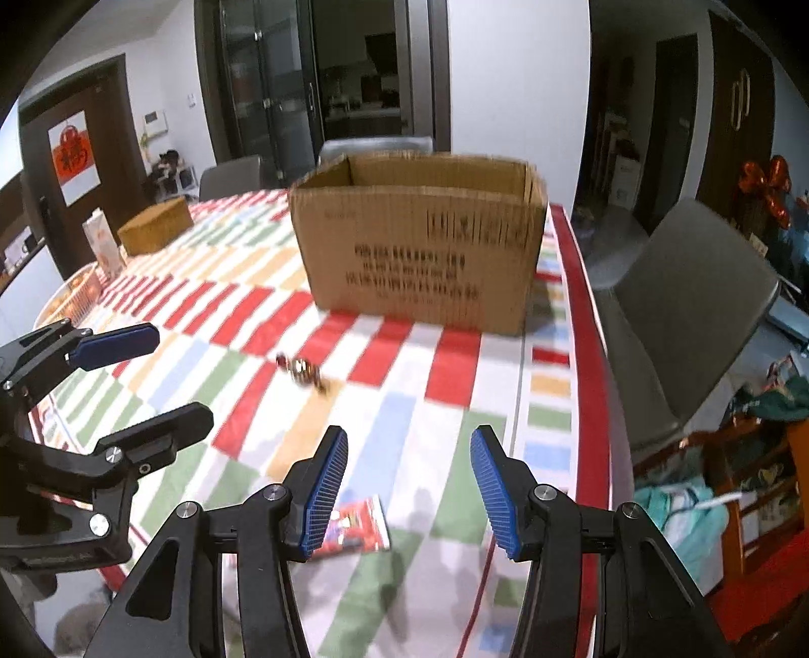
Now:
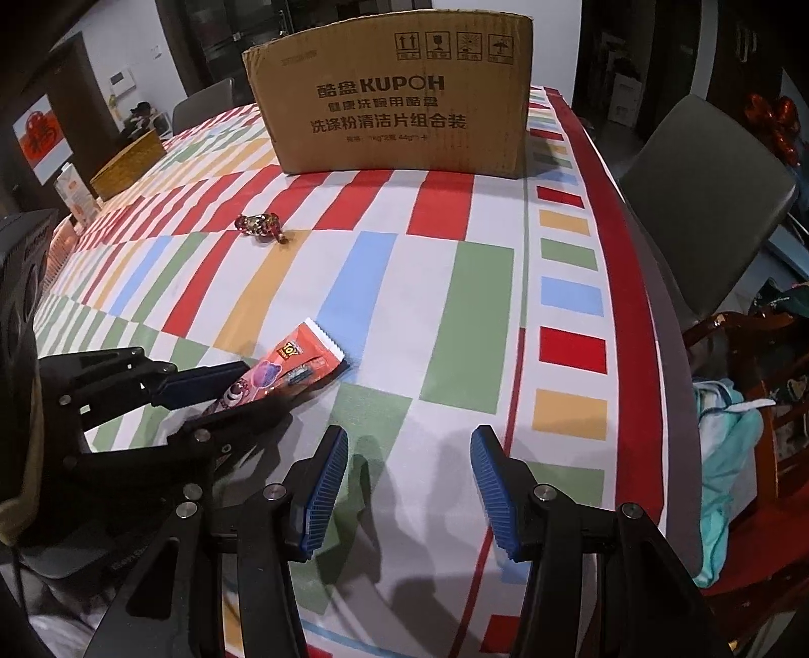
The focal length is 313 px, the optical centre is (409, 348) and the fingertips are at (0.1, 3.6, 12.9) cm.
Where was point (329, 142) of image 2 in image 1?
[359, 291]
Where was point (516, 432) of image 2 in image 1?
[496, 559]
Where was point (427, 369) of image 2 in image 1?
[436, 514]
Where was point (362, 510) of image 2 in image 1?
[382, 616]
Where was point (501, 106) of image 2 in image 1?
[511, 285]
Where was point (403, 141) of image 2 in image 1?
[424, 304]
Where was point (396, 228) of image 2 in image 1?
[415, 391]
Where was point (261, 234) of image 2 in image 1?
[301, 377]
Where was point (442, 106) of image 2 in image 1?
[461, 280]
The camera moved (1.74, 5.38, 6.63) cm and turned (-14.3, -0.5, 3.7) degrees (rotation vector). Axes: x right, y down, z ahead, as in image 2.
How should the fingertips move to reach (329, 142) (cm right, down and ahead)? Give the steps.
Same point in image 1: (359, 291)
Lens distortion: too large to triangulate
Depth ≈ 23.2 cm
Right of the camera ≈ -7.2 cm
Down from the camera ≈ -18.6 cm
Offset = (right, down, depth) - fingertips = (-7.2, -18.6, 23.2) - (0.1, 3.6, 12.9) = (-7.3, -22.2, 10.3) cm
Between the fingers? no
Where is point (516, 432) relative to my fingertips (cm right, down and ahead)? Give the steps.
Same point in image 1: (496, 559)
Lens distortion: too large to triangulate
Depth ≈ 13.6 cm
Right of the camera ≈ 5.0 cm
Down from the camera ≈ 3.9 cm
Offset = (right, down, depth) - fingertips = (5.0, 3.9, 13.6) - (0.1, 3.6, 12.9) = (4.9, 0.3, 0.7) cm
Between the fingers? maybe
